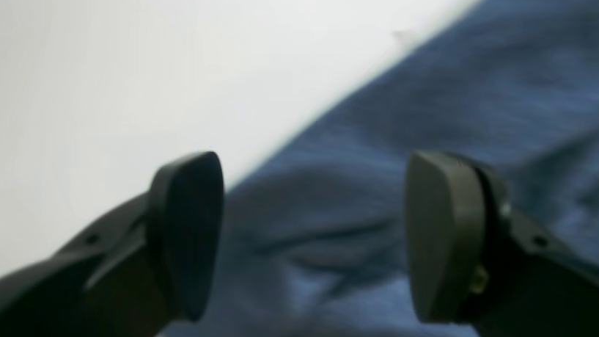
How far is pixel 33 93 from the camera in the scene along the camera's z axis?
22.4 cm

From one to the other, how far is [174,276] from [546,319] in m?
0.074

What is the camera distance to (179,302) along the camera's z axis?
0.089 meters

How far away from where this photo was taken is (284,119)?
0.201 meters

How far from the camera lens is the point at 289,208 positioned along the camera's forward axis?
0.202m

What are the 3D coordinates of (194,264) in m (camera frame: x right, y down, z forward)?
(-0.025, 0.023, 0.097)

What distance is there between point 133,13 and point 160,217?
6.23 inches

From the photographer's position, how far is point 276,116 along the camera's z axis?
0.659 feet

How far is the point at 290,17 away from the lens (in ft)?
0.636

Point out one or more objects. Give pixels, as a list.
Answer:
- t-shirt [506,117]

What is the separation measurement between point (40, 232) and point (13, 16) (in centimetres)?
11.6

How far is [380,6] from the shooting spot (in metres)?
0.190

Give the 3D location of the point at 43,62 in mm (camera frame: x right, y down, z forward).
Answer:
(-133, -55, 220)

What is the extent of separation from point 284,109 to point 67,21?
0.120 metres

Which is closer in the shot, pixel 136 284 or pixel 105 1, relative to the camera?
pixel 136 284

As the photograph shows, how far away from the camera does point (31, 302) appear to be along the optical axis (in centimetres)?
6.0

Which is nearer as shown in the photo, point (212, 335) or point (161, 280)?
point (161, 280)

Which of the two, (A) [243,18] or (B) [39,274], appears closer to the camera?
(B) [39,274]
